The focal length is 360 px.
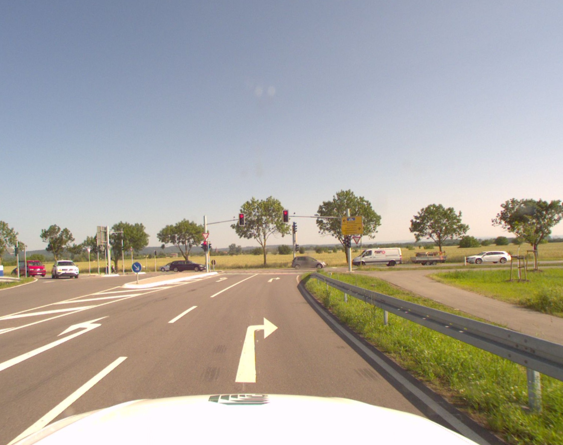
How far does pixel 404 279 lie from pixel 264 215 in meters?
38.2

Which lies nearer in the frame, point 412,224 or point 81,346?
point 81,346

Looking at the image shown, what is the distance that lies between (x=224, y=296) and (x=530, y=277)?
2315cm

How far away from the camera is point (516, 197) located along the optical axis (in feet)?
211

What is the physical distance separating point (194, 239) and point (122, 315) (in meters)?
55.3

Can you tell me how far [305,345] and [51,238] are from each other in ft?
252

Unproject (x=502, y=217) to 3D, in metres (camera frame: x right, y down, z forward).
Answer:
(34.38, -0.52, 63.39)

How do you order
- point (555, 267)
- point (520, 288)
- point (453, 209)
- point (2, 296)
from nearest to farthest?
1. point (2, 296)
2. point (520, 288)
3. point (555, 267)
4. point (453, 209)

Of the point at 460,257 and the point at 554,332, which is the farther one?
the point at 460,257

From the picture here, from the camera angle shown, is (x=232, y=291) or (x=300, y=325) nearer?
(x=300, y=325)

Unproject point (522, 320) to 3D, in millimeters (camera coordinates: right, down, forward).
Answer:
(8944, 3721, 14811)

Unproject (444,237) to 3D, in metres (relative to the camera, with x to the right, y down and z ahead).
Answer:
(25.62, 2.67, 62.67)

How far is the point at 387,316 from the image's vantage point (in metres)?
7.76

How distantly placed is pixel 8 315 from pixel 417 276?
28366mm

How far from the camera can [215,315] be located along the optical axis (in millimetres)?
9366

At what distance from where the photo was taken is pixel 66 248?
68.3 meters

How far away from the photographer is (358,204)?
6181cm

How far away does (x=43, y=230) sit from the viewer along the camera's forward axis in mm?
66557

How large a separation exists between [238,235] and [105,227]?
26258 millimetres

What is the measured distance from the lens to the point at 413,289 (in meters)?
23.1

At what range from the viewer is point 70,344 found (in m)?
5.96

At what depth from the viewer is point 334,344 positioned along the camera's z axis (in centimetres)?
639

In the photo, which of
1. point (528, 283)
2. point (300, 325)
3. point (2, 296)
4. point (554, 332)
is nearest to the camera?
point (300, 325)
